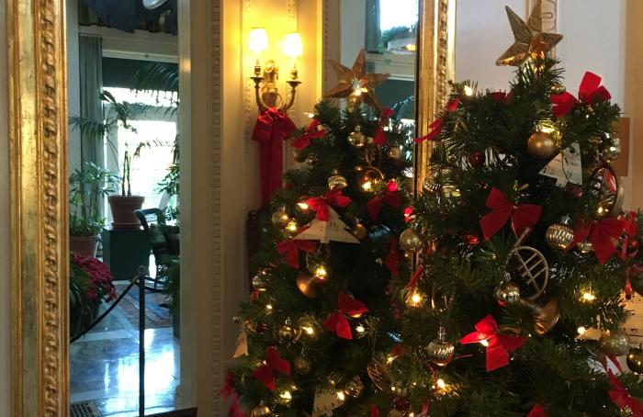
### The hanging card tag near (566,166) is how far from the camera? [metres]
It's about 2.658 metres away.

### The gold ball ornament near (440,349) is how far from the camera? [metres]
It's about 2.726 metres away.

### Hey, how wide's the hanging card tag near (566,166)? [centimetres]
Approximately 11.9 centimetres.

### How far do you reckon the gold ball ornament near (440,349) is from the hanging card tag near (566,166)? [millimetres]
About 600 millimetres apart.

